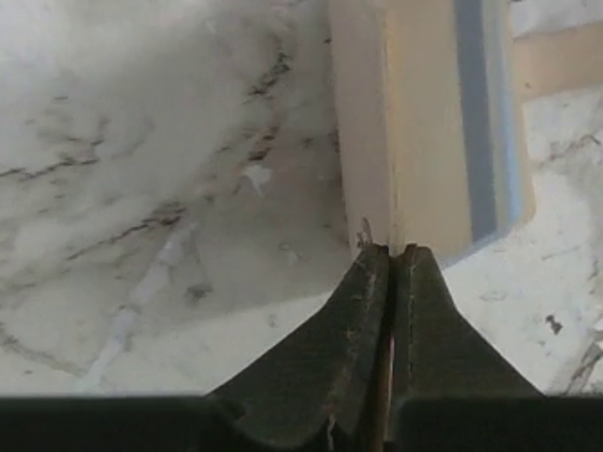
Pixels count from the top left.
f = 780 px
I want to know how far the point at column 306, row 236 is from the camera. Report lengths in inches.

9.5

Could you check which is nearer to the camera, the point at column 521, row 312 or the point at column 98, row 179?

point at column 98, row 179

Give me the range from the camera to the point at column 60, row 370. Report lengths in inches.

8.7

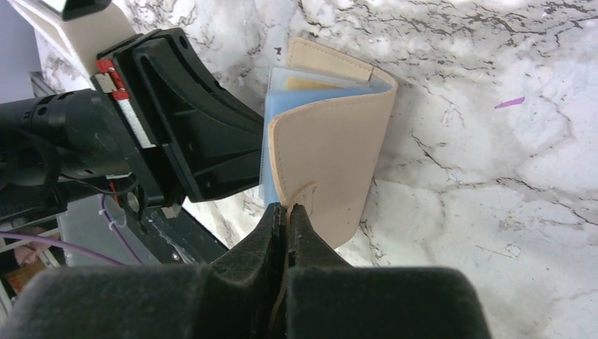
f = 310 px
I want to know how far the point at column 56, row 108 is from the camera. Report lengths in inches.

6.9

Give me the range from the camera to the point at column 124, row 116. Report lengths in inches.

6.1

